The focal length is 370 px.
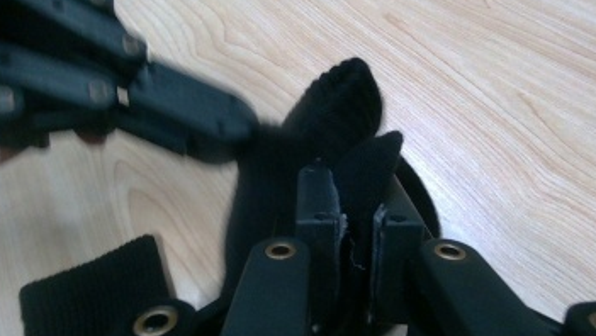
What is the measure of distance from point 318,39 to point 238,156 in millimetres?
197

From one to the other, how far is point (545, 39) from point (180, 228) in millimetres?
266

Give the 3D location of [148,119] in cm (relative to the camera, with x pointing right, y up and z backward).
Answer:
(-4.7, 1.5, -11.7)

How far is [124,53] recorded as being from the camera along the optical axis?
0.397 feet

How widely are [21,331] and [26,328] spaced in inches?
0.44

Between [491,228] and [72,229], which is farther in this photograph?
[72,229]

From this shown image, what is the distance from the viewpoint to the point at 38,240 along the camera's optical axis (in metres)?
0.226

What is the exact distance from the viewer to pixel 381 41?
0.270 m

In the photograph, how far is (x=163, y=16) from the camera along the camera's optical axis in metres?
0.335

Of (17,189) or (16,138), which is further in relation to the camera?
(17,189)

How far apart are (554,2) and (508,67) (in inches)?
3.01

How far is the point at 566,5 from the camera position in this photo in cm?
26.0

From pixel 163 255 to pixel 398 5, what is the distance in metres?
0.248

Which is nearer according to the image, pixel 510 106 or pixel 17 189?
pixel 510 106

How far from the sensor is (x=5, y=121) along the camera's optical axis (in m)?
0.098

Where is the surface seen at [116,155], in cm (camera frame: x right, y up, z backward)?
(-12.3, 0.9, -25.3)

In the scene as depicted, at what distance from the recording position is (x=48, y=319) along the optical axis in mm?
186

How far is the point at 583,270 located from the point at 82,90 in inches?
8.41

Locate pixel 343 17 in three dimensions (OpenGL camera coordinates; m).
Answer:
(0.036, 0.118, -0.293)

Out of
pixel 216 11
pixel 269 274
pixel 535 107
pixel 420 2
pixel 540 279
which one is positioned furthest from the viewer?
pixel 216 11

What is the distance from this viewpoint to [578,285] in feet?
0.530

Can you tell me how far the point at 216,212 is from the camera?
21.5 centimetres

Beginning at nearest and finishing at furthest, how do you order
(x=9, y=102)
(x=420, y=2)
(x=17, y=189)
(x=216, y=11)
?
(x=9, y=102), (x=17, y=189), (x=420, y=2), (x=216, y=11)
